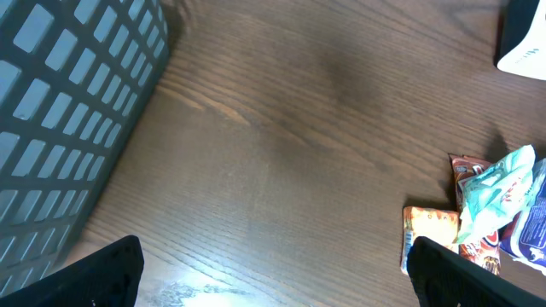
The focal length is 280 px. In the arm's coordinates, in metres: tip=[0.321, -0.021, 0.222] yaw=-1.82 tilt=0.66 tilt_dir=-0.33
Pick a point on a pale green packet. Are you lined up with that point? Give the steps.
Pale green packet: at (496, 190)
Going straight down, the gripper lands at: (261, 222)
Offset right in the picture ~ 0.246 m
Offset up in the picture ~ 0.036 m
Picture right, in the arm's axes = (cos(yaw), sin(yaw)) = (cos(-1.82), sin(-1.82)) = (-0.247, -0.969)
Picture up, in the arm's axes = (-sin(yaw), cos(yaw)) = (0.969, -0.247)
Move = offset right * picture right + offset up * picture up = 0.246 * (-0.247, -0.969) + 0.036 * (0.969, -0.247) = (-0.026, -0.247) m
Target = tip + move = (0.321, -0.021) + (-0.026, -0.247) = (0.295, -0.268) m
Distance to move = sqrt((-0.026)**2 + (-0.247)**2) = 0.248 m
Lined up (within 0.02 m)? 0.248 >= 0.02, so no
